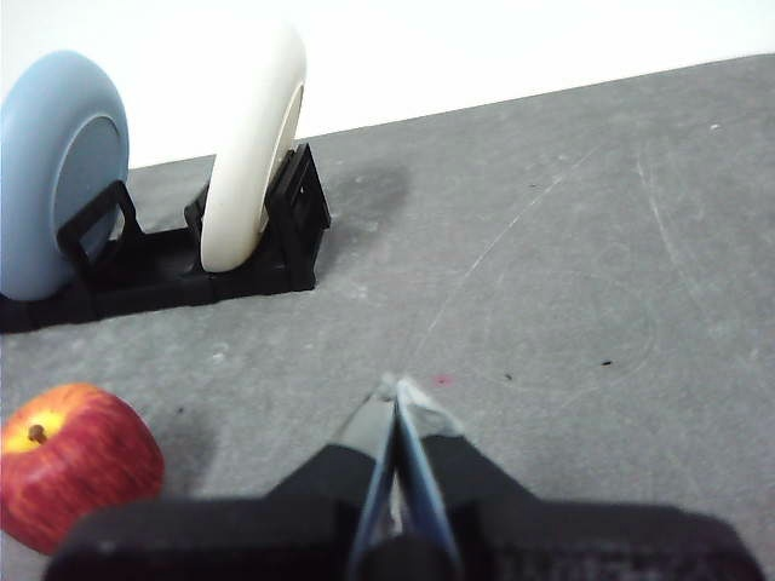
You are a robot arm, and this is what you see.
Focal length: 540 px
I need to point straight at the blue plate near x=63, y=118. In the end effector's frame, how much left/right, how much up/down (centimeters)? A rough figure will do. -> 23 cm left and 5 cm up
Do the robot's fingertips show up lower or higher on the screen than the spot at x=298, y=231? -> lower
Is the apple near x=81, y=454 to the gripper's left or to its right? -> left
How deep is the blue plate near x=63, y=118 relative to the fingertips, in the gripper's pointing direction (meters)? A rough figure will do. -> about 0.28 m
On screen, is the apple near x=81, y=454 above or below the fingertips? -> below
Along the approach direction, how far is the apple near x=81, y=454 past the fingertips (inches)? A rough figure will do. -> about 3 in
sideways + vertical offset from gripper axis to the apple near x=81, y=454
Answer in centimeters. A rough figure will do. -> 13 cm left and 8 cm down
